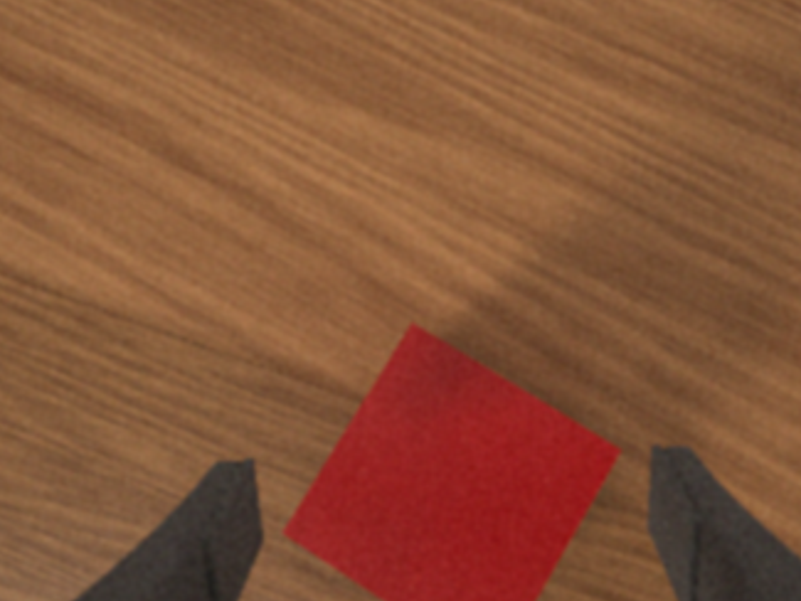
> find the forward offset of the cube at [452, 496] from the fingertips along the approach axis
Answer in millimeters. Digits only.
21
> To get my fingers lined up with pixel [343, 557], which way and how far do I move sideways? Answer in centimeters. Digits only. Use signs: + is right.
-2.3
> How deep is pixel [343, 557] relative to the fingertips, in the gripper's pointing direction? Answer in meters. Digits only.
0.017
